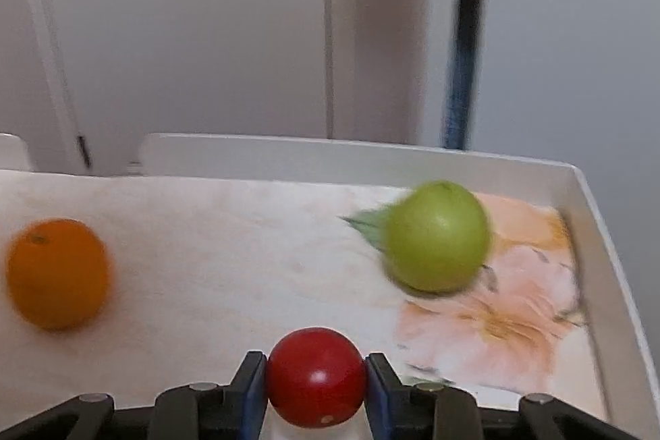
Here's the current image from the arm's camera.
Operator: If the two objects were actually the same size, which would look smaller in the image, the small red tomato at pixel (314, 368) or the green apple at pixel (438, 237)? Format: JSON
Robot: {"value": "the green apple"}
Operator: If paint floods the photo upward from the bottom, does the small red tomato at pixel (314, 368) stay clear of it longer than the green apple at pixel (438, 237)? Format: JSON
Robot: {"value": "no"}
Operator: If I want a cropped picture showing the green apple at pixel (438, 237) without the small red tomato at pixel (314, 368), should I cut from the left or right side? Format: JSON
Robot: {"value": "left"}
Operator: Rotate this picture by 180°. Which side is the green apple at pixel (438, 237) on relative to the small red tomato at pixel (314, 368), right or left? Format: JSON
Robot: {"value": "left"}
